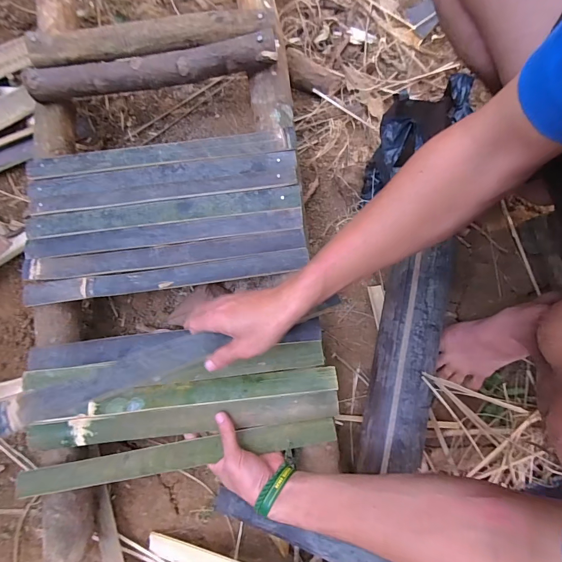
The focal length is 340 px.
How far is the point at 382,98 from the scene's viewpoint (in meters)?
0.634

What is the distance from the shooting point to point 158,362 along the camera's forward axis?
1.304ft

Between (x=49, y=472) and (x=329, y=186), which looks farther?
(x=329, y=186)

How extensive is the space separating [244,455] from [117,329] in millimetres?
311

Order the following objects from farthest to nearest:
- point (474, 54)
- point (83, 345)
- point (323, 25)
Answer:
point (323, 25), point (83, 345), point (474, 54)

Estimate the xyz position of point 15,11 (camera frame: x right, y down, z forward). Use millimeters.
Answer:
(-554, -562, 712)

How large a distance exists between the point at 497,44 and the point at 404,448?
479mm

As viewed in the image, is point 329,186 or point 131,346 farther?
point 329,186

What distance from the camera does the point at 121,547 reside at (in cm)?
50.7

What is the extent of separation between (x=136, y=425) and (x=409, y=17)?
33.91 inches

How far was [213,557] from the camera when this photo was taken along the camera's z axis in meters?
0.473

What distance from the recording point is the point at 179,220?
0.500 meters

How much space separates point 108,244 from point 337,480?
43.5 cm

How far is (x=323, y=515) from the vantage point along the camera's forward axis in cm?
36.7

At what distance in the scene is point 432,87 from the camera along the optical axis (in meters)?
0.650

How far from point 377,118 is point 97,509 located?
2.566ft

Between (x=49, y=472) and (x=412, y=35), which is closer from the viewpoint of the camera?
(x=49, y=472)

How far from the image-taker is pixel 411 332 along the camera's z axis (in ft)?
1.533

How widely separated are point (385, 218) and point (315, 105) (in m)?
0.426

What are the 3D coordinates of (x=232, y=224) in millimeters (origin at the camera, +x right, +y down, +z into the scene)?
(-70, -83, 496)

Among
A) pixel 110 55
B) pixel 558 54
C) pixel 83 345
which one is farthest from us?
pixel 110 55

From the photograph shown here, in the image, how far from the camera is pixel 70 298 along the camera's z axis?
0.486 meters

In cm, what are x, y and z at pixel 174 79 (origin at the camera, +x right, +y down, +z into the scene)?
(-16.3, -31.1, 52.6)
